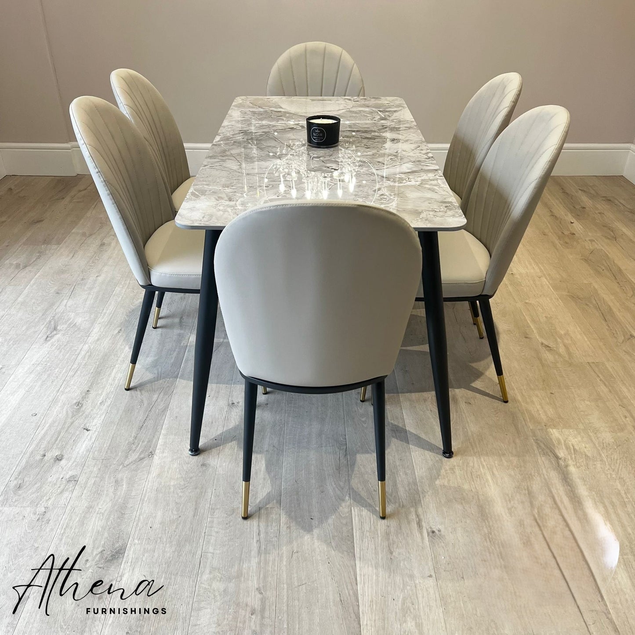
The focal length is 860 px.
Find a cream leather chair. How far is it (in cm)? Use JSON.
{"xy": [315, 305], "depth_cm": 204.7}
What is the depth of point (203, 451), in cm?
262.7
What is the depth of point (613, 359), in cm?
301.5
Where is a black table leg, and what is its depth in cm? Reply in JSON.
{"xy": [436, 331], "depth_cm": 249.2}
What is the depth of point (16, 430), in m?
2.678
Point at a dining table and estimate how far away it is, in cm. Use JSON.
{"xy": [327, 175], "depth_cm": 253.5}
